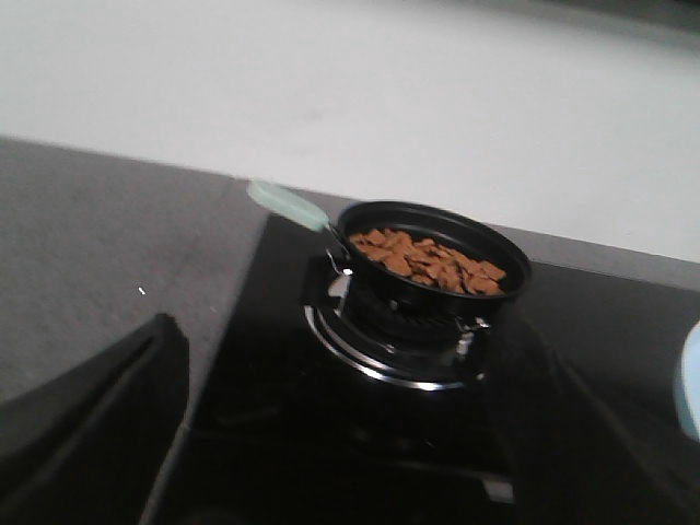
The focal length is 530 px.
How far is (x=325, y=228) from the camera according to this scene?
0.416 meters

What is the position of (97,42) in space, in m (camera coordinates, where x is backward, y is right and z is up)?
(-0.627, -0.293, 0.227)

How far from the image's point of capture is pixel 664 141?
69.1cm

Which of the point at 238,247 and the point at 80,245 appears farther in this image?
the point at 238,247

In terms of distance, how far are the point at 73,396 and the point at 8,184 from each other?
23.31 inches

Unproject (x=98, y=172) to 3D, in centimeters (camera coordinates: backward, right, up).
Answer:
(-63.2, -29.5, 7.7)

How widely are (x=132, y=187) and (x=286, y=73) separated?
22.3cm

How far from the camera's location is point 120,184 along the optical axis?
618 mm

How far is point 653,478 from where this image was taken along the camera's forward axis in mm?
66

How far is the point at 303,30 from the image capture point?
622 millimetres

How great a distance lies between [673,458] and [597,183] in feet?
2.354

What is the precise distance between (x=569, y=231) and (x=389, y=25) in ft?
1.234

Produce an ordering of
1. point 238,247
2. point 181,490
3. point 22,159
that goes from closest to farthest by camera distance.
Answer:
point 181,490 → point 238,247 → point 22,159

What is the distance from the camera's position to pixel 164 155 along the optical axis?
0.695m

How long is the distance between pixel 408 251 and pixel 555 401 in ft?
1.195

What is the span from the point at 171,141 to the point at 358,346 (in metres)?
0.412

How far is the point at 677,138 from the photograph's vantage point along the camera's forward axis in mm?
690

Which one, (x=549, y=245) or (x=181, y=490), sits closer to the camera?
(x=181, y=490)

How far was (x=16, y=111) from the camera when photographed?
2.183 feet

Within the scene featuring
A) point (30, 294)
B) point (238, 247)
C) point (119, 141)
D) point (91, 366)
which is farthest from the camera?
point (119, 141)

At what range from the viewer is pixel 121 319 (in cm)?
41.6

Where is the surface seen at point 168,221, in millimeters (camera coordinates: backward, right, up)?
(-566, -191, 18)
